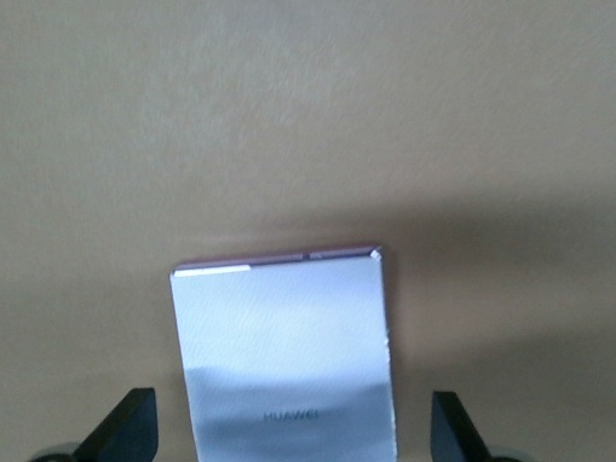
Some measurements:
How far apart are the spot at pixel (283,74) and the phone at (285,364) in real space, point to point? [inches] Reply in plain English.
Close to 4.1 inches.
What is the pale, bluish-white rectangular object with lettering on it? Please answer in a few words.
A flat, Huawei-branded item, resembling a phone
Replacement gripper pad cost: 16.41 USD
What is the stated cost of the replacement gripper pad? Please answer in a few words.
16.41 USD
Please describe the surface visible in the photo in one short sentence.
The surface is plain, smooth and brownish-beige.
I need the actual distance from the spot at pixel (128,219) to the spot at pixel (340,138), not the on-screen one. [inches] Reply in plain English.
It's about 3.4 inches.
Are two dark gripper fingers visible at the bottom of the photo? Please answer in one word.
Yes
